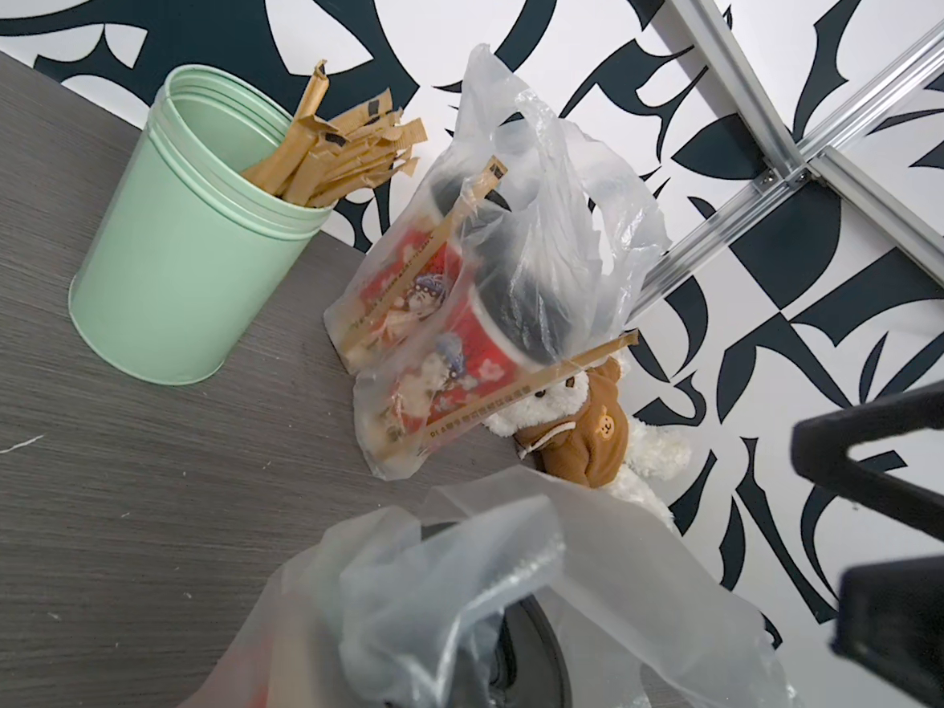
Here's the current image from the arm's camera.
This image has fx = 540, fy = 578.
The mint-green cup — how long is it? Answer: 184 mm
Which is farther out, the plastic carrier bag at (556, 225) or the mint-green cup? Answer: The plastic carrier bag
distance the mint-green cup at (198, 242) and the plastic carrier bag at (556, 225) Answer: 213 mm
